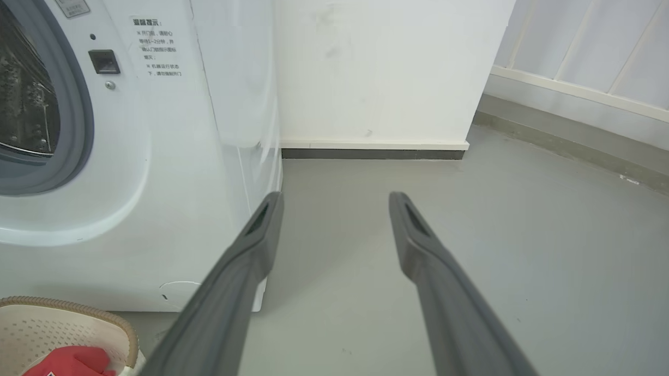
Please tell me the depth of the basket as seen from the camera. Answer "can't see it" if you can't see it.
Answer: about 0.392 metres
